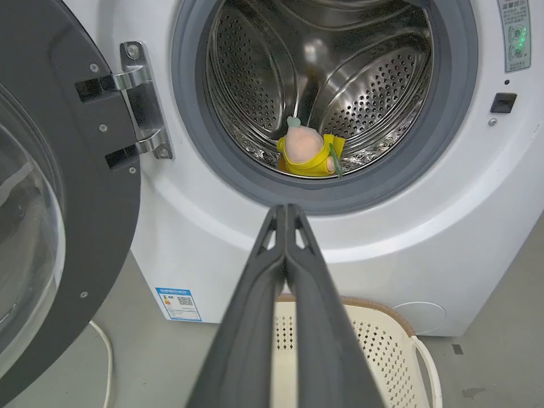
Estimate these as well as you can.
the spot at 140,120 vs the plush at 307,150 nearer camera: the spot at 140,120
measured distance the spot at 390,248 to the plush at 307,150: 20.5 cm
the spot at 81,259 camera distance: 31.6 cm
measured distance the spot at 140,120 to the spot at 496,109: 42.3 cm
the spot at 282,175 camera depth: 46.8 cm
